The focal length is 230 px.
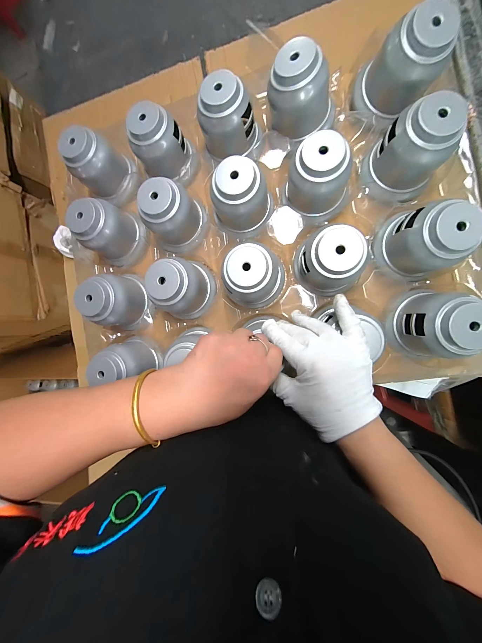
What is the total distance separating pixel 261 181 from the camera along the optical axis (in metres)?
0.276

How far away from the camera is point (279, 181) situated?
332mm

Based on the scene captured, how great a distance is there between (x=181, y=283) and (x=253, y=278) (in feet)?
0.291

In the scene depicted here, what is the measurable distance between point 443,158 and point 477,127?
0.235 meters

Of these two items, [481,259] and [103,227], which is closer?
[103,227]

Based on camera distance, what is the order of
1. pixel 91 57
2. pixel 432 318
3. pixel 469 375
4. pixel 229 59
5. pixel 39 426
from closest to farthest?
1. pixel 39 426
2. pixel 432 318
3. pixel 469 375
4. pixel 229 59
5. pixel 91 57

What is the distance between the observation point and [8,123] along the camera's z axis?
2.994 ft

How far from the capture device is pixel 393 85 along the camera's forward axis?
276 millimetres

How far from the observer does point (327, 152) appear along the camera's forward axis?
252mm

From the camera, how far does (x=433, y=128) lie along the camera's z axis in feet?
0.768

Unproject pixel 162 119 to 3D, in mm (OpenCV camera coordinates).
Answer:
(-103, -264, 297)

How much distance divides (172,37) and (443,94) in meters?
0.594

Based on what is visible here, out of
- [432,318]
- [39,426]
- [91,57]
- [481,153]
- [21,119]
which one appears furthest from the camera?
[21,119]

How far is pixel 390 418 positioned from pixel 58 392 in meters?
1.425

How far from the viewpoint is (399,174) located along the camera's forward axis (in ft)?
0.927

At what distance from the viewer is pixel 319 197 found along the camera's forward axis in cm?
29.1

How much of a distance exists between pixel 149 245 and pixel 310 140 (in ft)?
0.898

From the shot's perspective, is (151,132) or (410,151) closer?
(410,151)

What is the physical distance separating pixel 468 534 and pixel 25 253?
3.921 ft

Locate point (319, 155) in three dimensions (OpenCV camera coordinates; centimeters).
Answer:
(8.7, -18.6, 25.4)

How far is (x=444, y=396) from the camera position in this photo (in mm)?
586

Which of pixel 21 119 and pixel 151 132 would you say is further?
pixel 21 119

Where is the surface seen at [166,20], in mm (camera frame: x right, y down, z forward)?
(-165, -660, 498)
